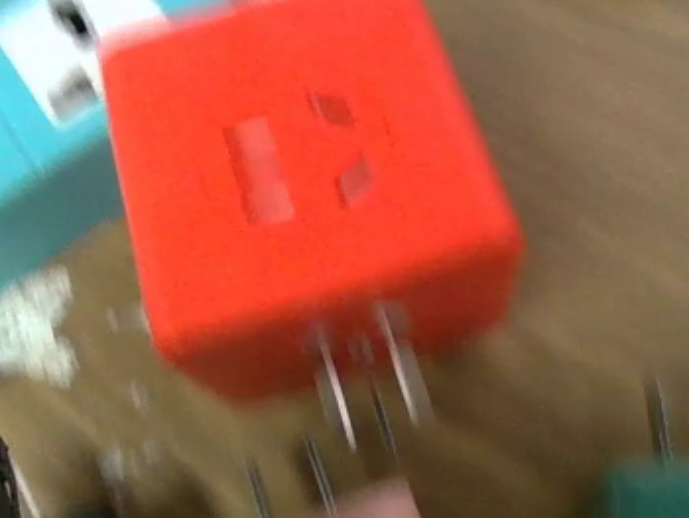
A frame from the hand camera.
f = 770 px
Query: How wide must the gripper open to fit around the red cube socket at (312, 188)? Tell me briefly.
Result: I'd put it at 5.6cm.
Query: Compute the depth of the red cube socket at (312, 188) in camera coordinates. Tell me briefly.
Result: The red cube socket at (312, 188) sits about 11.9cm away.
